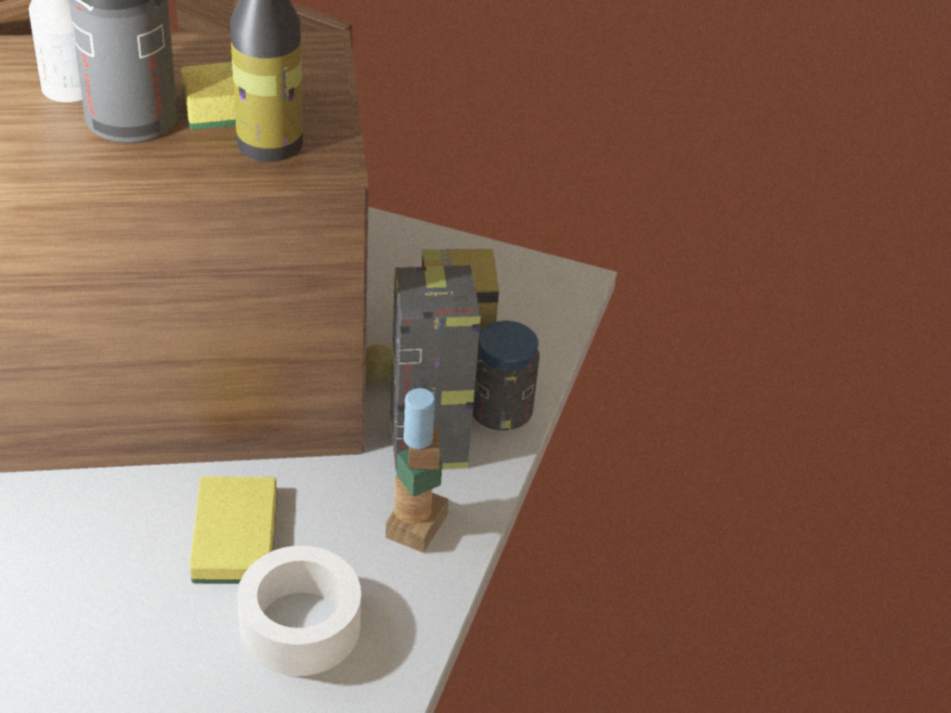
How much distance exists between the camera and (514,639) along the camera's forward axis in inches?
92.71

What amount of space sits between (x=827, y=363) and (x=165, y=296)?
67.60 inches

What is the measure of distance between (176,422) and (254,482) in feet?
0.314

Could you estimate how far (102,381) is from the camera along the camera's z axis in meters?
1.463

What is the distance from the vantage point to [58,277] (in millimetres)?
1369

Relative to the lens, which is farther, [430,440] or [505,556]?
[505,556]

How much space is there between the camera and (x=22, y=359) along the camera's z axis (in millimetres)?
1432

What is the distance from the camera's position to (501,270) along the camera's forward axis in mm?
1801

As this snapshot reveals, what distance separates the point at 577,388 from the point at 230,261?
1.439 m

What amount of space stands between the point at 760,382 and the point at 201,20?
1478 millimetres

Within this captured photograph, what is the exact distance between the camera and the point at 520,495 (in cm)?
155.4

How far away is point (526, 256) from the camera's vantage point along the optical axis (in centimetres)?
182.2

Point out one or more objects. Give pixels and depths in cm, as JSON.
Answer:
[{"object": "ball", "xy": [379, 363], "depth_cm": 162.4}, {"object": "jar", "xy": [505, 375], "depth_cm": 155.3}]

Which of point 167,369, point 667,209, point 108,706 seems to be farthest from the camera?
point 667,209

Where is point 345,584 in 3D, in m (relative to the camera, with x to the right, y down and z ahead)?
(-0.118, 0.206, 1.398)

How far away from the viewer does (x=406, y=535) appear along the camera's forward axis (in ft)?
4.867

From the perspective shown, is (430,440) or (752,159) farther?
(752,159)

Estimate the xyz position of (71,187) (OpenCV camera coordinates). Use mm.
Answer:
(-345, -144, 1323)
